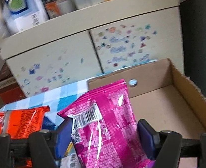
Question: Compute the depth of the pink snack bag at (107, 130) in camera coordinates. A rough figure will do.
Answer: 0.13 meters.

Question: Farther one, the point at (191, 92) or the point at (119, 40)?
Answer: The point at (119, 40).

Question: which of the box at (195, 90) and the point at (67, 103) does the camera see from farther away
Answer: The point at (67, 103).

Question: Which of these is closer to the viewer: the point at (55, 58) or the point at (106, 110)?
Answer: The point at (106, 110).

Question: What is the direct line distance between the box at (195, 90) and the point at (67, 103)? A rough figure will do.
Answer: 0.32 meters.

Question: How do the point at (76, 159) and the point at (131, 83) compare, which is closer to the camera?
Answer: The point at (76, 159).

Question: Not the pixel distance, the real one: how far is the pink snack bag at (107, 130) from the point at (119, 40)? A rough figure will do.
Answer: 0.41 meters.

